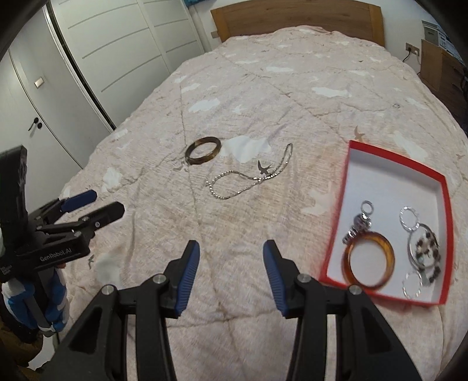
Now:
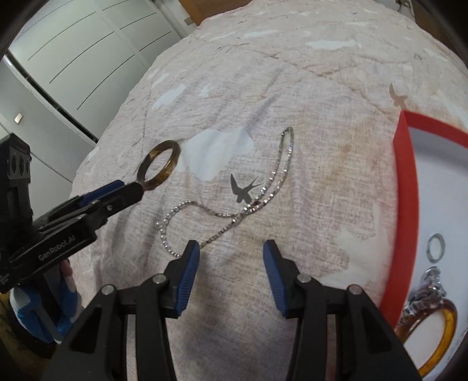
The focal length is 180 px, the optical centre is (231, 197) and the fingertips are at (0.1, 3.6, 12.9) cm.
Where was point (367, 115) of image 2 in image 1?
[334, 142]
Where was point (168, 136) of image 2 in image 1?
[210, 133]
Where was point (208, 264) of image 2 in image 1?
[243, 199]
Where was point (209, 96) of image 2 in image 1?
[241, 114]
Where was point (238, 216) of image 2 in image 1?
[261, 179]
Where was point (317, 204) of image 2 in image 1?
[300, 178]
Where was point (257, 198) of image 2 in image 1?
[271, 173]
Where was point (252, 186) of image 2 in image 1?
[269, 167]
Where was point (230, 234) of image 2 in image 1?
[256, 187]
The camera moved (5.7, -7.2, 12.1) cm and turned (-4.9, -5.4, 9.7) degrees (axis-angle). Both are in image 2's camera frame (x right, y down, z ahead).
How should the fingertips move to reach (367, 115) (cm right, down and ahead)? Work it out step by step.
Match in image 1: (334, 142)
Lens distortion: too large to triangulate
Depth by eye: about 12.0 cm
Right of the camera: about 12.8 cm
Down from the camera: about -7.7 cm
Offset = (right, down, depth) - fingertips = (12.8, -7.7, 12.0) - (0.1, 3.6, 12.9) = (12.7, -11.3, -0.9) cm
Would closing now pinch that exact spot? no
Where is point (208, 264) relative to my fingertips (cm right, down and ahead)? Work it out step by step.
Match in image 1: (243, 199)
Lens distortion: small
With the camera's turn undone = (243, 199) rotated by (4.9, 5.4, -9.7) degrees = (259, 180)
Shift in y = 180 - 264 = -84 px
Pixels from centre = 180 - 197 = -17 px
Depth = (focal length * move down - pixels from centre * move ahead) / shift = (180 * (-7.2) - (-17) * 12.1) / (-84) = (-1296 - (-205.7)) / (-84) = -1090.3 / (-84) = 13.0 cm
Right of the camera: about -1.7 cm
Down from the camera: about 5.1 cm
Offset = (right, down, depth) - fingertips = (-1.7, 5.1, 13.0) - (0.1, 3.6, 12.9) = (-1.8, 1.5, 0.1) cm
Would closing now pinch that exact spot? maybe
